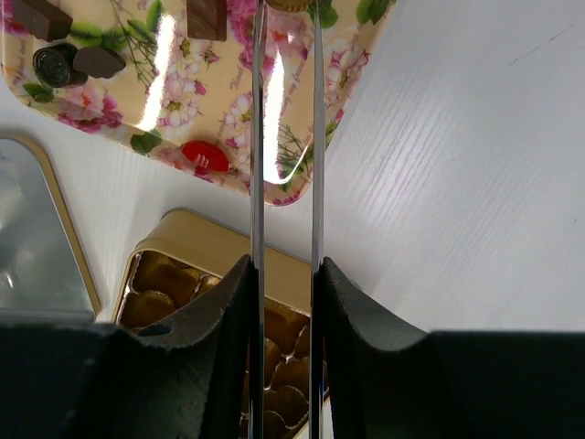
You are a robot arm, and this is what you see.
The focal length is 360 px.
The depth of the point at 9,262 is 32.3 centimeters.
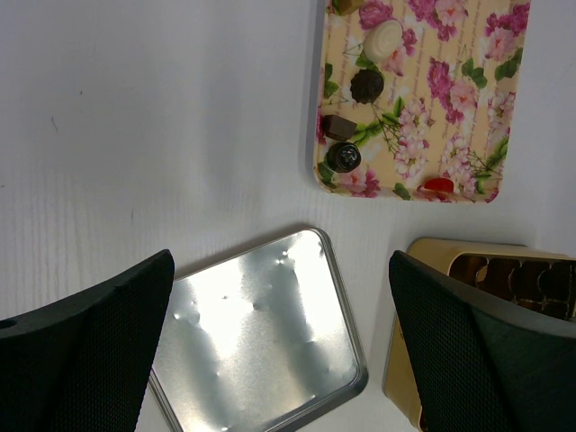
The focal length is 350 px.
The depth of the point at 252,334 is 31.7 centimeters.
